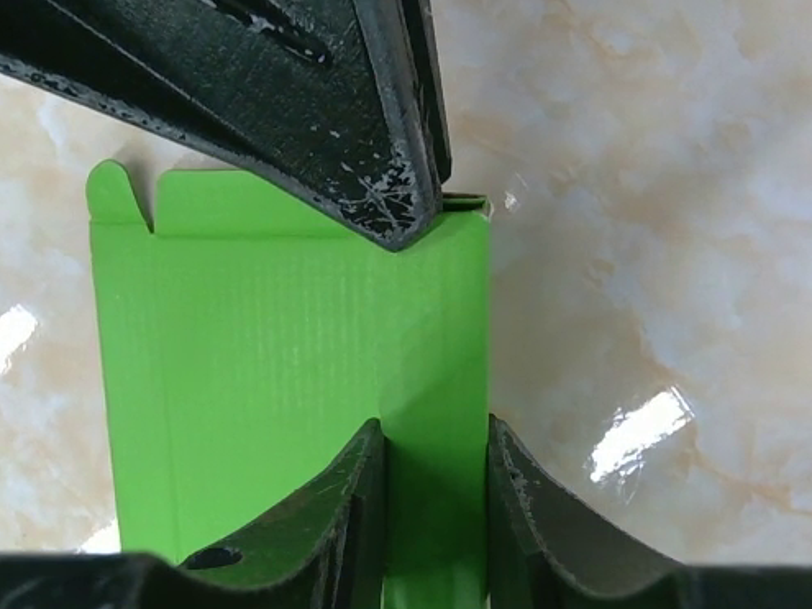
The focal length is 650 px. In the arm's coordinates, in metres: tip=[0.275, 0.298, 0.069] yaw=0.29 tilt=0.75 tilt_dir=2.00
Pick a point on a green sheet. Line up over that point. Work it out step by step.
Green sheet: pixel (261, 329)
Where the gripper would land: (439, 434)
Error right in the image ~ -0.066 m
Error up in the image ~ 0.018 m
Image right, in the arm's axes = (cos(yaw), sin(yaw)) = (cos(0.29), sin(0.29)) = (0.958, 0.286)
Image up, in the arm's axes = (-sin(yaw), cos(yaw)) = (-0.286, 0.958)
Move = error right * image right + error up * image up = -0.066 * (0.958, 0.286) + 0.018 * (-0.286, 0.958) = (-0.068, -0.002) m
Goal = tip + move = (0.275, 0.298) + (-0.068, -0.002) = (0.207, 0.296) m
Length of the move = sqrt((-0.068)**2 + (-0.002)**2) = 0.068 m
Lined up before moving (within 0.02 m)? 0.068 >= 0.02, so no
